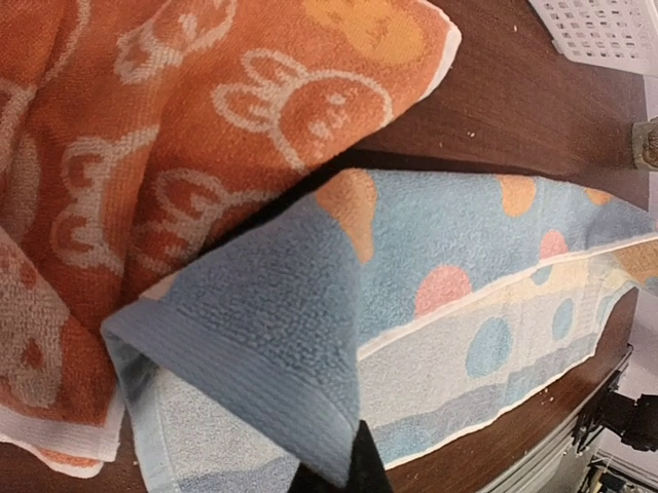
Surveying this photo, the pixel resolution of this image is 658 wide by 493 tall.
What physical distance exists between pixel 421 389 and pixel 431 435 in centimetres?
4.4

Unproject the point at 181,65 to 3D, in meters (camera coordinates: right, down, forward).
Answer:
(-0.047, -0.058, 0.087)

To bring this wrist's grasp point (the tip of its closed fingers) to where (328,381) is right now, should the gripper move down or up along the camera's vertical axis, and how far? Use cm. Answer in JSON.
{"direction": "up", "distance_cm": 2.3}

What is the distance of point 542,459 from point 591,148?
39.4 centimetres

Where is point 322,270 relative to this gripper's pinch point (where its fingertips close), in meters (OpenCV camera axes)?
(-0.006, -0.049, 0.005)

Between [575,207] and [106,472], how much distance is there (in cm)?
35.8

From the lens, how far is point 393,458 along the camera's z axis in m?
0.190

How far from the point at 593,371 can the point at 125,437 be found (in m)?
0.552

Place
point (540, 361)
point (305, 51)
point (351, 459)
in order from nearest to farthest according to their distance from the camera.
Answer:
point (351, 459) < point (305, 51) < point (540, 361)

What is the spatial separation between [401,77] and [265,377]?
0.410 ft

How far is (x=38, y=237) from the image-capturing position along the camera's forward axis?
8.3 centimetres

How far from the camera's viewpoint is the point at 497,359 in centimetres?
22.6

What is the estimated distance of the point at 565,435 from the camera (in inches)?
15.39

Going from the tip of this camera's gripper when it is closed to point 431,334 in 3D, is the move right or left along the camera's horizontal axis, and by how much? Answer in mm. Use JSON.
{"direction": "right", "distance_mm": 52}

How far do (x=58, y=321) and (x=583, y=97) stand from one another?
0.418 m

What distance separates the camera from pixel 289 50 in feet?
0.391

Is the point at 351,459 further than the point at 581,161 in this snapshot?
No

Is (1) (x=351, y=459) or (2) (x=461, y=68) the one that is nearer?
(1) (x=351, y=459)

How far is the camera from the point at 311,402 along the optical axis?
74 mm

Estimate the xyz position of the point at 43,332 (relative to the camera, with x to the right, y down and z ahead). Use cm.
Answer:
(-7.9, 2.0, 6.8)

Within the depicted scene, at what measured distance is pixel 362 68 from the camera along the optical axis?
0.127 m

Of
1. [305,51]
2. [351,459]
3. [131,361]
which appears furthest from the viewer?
[305,51]

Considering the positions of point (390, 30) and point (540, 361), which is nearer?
point (390, 30)

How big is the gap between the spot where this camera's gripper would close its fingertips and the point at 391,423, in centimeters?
10.5

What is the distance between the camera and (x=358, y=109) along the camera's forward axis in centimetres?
12.2

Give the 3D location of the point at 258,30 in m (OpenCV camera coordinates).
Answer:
(-0.031, -0.089, 0.114)

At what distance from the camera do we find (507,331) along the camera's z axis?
227mm
